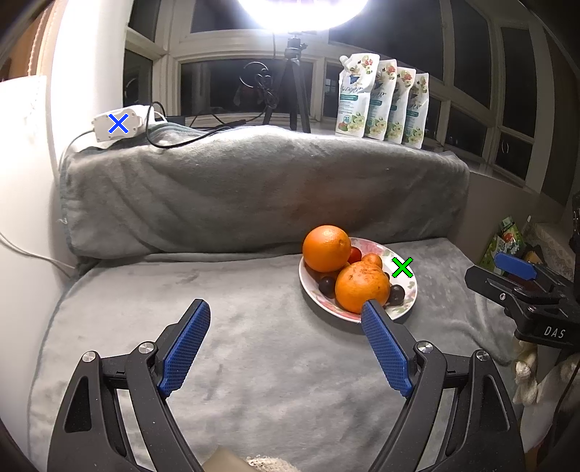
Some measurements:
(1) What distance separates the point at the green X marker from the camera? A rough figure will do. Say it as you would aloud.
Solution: Three hundred twenty-one millimetres
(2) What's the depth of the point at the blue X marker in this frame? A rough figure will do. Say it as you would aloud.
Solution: Two hundred forty-three millimetres
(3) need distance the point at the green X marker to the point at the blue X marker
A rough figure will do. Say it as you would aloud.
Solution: Five hundred sixteen millimetres
